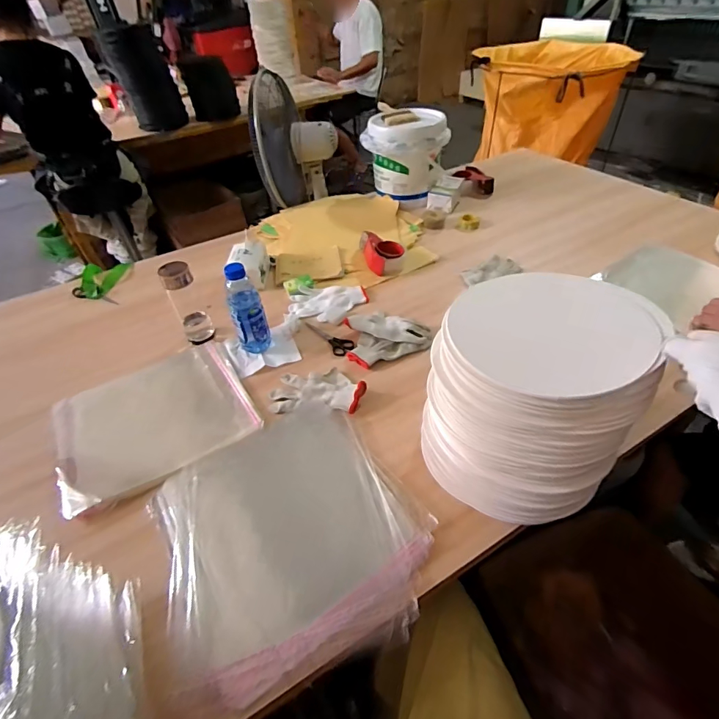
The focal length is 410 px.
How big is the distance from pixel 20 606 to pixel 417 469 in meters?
0.511

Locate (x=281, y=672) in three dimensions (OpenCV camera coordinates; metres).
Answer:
(-0.095, 0.381, 0.500)

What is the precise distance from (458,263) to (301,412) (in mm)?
622

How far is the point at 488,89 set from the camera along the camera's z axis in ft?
6.952

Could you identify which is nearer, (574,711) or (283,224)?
(574,711)

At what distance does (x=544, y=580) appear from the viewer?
3.351 ft

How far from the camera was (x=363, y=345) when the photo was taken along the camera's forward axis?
89.3 centimetres

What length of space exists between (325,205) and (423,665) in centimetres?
128.4

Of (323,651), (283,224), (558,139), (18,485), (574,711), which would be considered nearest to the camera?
(323,651)

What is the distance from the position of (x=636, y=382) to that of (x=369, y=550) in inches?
16.01

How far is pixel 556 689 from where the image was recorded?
3.026 feet

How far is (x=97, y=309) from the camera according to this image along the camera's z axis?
105.8 centimetres

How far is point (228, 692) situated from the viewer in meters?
0.486

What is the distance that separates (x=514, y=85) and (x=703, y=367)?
224.8cm

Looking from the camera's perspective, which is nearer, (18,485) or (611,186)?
(18,485)

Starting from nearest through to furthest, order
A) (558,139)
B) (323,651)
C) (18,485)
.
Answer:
1. (323,651)
2. (18,485)
3. (558,139)

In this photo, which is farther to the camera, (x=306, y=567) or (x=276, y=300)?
(x=276, y=300)

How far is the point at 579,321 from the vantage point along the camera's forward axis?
0.532 meters

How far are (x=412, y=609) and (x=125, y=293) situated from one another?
1.048 metres

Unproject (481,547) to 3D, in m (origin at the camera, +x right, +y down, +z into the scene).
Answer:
(0.175, 0.270, 0.589)

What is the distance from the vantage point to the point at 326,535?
2.005 ft

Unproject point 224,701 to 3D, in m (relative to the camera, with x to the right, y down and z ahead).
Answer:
(-0.157, 0.399, 0.480)

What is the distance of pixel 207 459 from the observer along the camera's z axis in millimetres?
713
